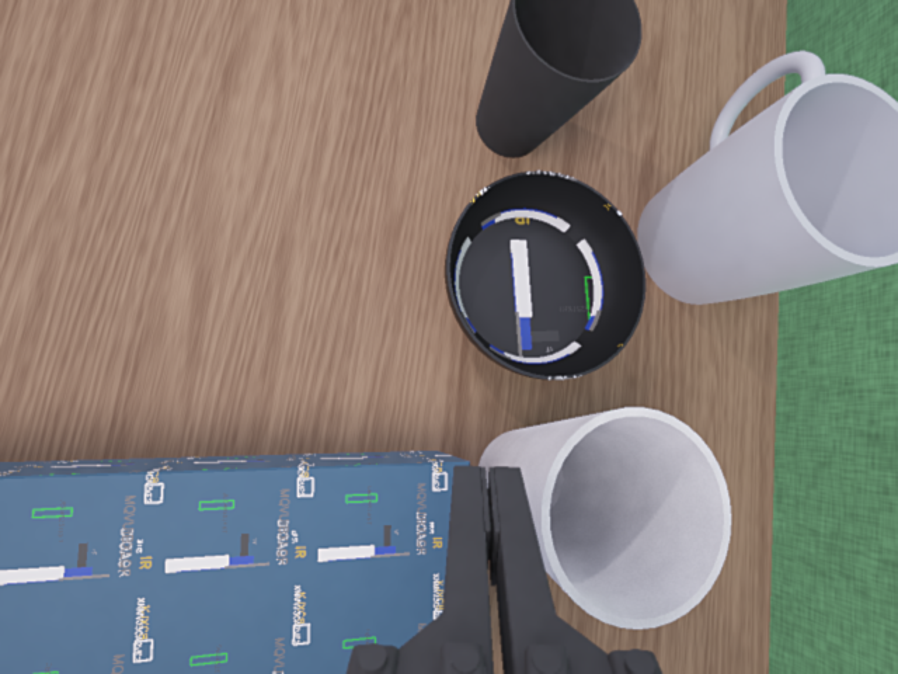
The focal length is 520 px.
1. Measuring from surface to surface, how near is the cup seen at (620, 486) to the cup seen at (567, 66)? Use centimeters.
14.4 cm
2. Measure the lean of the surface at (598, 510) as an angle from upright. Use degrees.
6 deg
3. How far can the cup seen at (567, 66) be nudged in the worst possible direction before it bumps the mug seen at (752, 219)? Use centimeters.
6.5 cm
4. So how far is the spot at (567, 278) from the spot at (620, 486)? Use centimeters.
12.5 cm
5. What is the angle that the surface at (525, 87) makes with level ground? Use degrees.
84 deg
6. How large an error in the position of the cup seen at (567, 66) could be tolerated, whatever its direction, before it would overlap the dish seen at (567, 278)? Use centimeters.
2.1 cm
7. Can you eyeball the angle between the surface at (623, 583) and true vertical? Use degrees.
6 deg
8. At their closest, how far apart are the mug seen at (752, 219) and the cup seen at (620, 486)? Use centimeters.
10.7 cm
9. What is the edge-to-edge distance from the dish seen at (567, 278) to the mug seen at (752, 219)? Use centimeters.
2.3 cm
